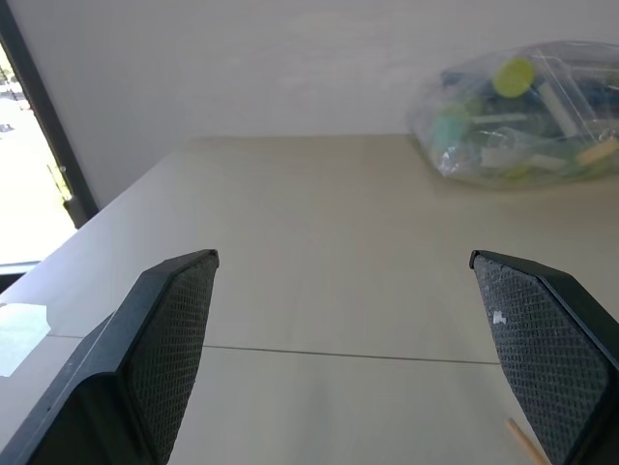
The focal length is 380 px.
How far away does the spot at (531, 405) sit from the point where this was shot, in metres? 0.076
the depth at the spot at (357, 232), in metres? 0.341
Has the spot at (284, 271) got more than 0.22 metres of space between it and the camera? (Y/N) Y
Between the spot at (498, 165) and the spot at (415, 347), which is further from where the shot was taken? spot at (498, 165)
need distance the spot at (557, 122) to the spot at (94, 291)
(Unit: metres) 0.449
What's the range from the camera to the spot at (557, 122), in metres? 0.376
